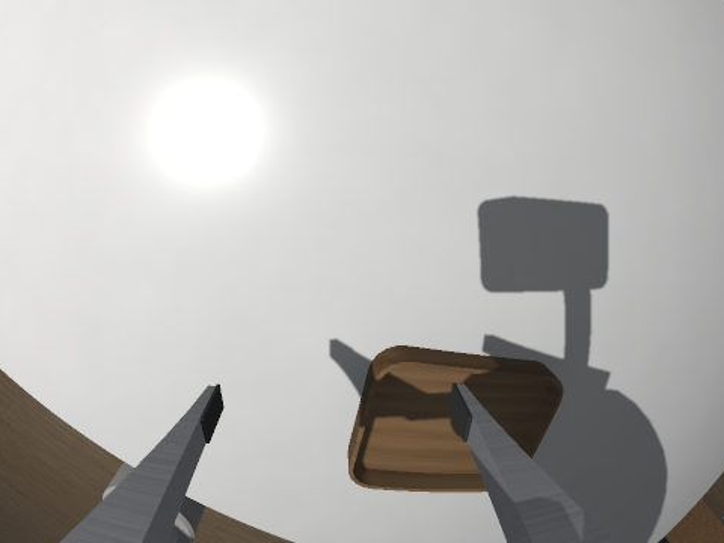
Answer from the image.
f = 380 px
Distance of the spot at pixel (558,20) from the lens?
17.3 centimeters

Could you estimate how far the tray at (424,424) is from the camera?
23.4 centimeters

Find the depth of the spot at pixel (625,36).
17.6 centimeters

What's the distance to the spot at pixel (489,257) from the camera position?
21.0 centimeters

